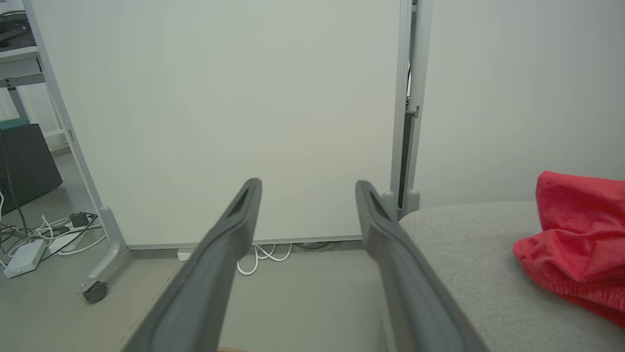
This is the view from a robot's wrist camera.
the surface at (287,159) depth estimate (inches) = 28.5
closest between the surface at (438,17) and the surface at (101,286) = surface at (438,17)
the surface at (206,44) distance from viewpoint (inches) = 24.0
